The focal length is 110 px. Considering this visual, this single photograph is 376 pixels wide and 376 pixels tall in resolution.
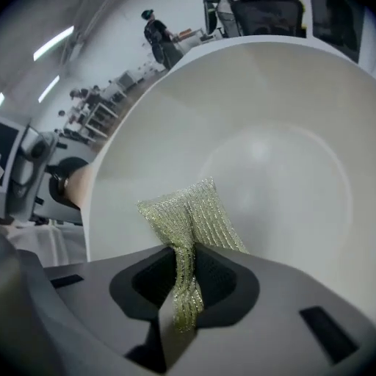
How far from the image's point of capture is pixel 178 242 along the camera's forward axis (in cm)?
9.8

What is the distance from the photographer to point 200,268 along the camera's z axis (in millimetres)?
94

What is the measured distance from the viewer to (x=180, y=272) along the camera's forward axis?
0.094 meters

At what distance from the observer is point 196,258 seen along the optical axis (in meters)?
0.097

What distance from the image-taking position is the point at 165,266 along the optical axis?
3.30 inches

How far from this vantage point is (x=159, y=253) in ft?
0.281

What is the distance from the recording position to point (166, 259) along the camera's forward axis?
0.085m

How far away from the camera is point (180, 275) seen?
0.308 ft

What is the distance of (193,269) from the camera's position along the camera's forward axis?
0.096 m
